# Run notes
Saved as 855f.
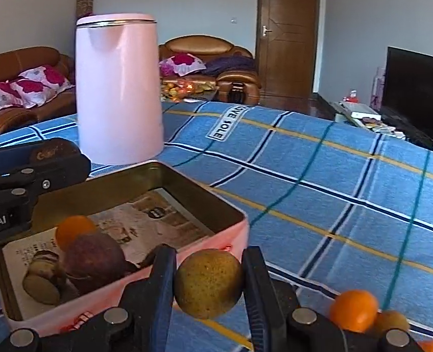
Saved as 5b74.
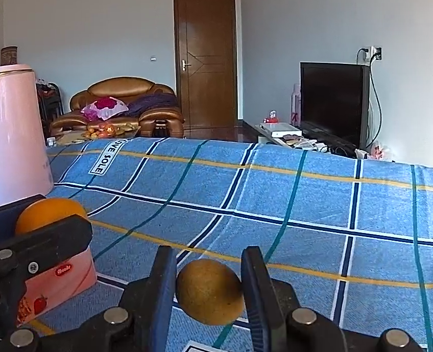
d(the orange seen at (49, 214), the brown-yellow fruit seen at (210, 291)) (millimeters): 88
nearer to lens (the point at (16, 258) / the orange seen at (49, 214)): point at (16, 258)
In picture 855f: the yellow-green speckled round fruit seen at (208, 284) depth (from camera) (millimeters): 104
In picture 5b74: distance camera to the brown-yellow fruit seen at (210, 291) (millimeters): 108
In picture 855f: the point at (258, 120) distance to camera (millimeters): 487
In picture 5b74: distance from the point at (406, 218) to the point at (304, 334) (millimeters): 321
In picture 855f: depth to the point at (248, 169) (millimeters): 428
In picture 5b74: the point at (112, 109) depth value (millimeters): 3392
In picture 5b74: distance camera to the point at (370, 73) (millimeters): 1387
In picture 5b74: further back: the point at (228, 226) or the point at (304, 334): point at (228, 226)
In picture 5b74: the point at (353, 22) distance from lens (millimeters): 1616
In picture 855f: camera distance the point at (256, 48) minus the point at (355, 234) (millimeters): 3803
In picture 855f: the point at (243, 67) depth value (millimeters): 3493
